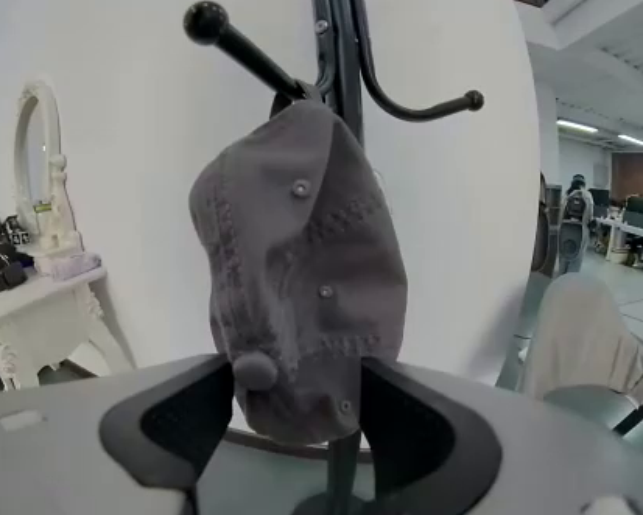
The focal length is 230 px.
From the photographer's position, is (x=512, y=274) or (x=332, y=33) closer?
(x=332, y=33)

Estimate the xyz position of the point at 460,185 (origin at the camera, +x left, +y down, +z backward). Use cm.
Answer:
(-29.4, -14.6, -44.7)

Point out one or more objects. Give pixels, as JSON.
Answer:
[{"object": "cap", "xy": [299, 255]}, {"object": "stand", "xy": [333, 19]}]

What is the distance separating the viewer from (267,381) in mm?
72

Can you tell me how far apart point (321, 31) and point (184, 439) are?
26.3 cm

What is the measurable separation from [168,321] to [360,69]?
0.80 metres

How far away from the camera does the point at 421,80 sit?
15.50 inches

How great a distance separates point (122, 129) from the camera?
1.571 feet

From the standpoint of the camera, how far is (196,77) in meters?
0.42

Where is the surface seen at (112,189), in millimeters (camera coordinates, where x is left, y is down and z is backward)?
(637, -205, -538)

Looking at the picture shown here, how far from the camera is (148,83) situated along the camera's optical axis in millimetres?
432

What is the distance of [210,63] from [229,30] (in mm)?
525

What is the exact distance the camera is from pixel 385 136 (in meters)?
0.44

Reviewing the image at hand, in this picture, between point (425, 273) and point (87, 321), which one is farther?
point (87, 321)

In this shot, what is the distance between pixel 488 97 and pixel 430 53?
152mm

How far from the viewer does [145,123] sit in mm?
468

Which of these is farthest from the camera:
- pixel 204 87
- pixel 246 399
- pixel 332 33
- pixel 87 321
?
pixel 87 321

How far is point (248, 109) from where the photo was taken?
0.44 meters
